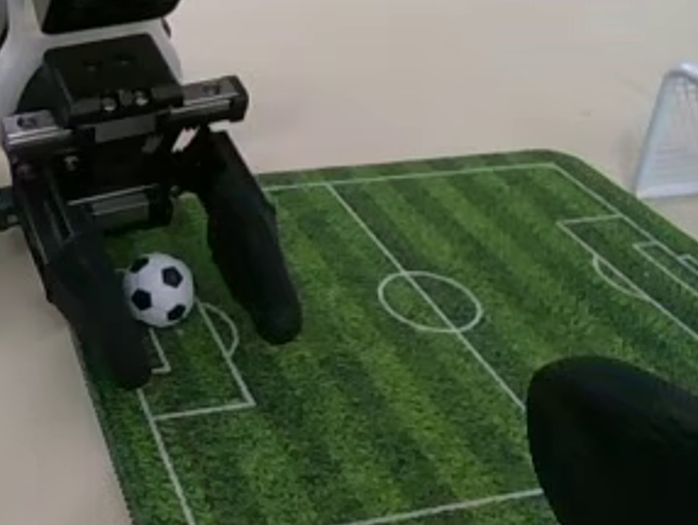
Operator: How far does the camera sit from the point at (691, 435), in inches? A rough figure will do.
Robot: The point at (691, 435) sits about 3 inches away.
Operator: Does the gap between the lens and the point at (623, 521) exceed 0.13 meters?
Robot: Nope
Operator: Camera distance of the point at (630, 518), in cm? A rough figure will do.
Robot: Close to 9 centimeters.
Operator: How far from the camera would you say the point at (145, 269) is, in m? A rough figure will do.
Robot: It's roughly 0.29 meters from the lens.
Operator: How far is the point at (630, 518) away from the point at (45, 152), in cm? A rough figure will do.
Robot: The distance is about 24 centimeters.
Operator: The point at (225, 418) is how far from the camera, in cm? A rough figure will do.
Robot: I'd say 26 centimeters.
